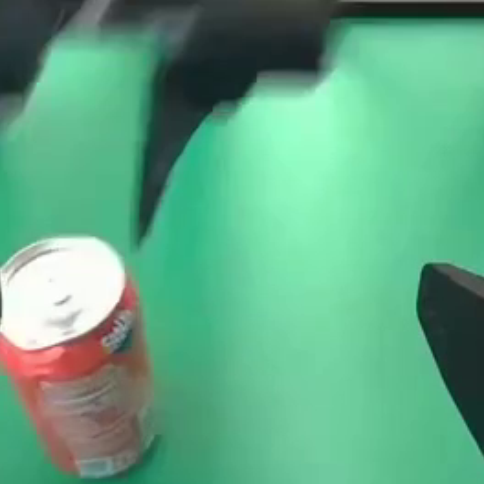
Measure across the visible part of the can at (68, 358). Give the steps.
True span ≈ 6.0 cm
Opposite edges: (0, 369), (145, 347)
Span in pixels = √((145 − 0)² + (369 − 347)²) = 147 px
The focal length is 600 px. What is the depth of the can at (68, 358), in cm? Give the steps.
Depth = focal length × true span / span in pixels = 600 × 6.0 / 147 = 24.5 cm
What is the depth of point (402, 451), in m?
0.294
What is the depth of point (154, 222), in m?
0.426
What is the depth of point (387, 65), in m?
0.542
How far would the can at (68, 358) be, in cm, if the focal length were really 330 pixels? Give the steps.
Depth = focal length × true span / span in pixels = 330 × 6.0 / 147 = 13.5 cm
